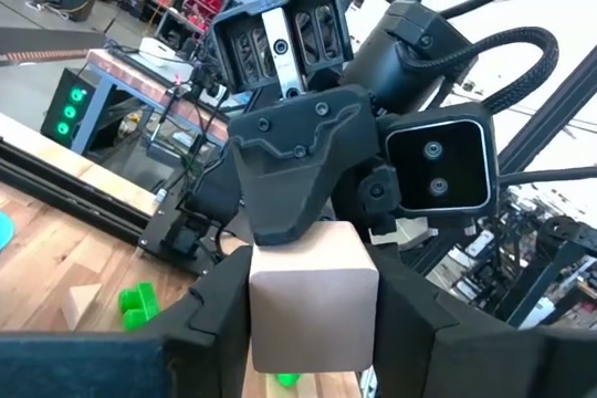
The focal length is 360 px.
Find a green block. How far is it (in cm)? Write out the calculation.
Location: (139, 307)
Edge pixels: (121, 311), (155, 300)
Apparent span = √((155 - 121)² + (311 - 300)²) = 36 px
Physical span ≈ 4.4 cm
Depth = focal length × physical span / apparent span = 360 × 4.4 / 36 = 44.0 cm
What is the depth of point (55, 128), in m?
2.175
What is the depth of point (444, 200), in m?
0.158
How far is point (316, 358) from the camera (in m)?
0.091
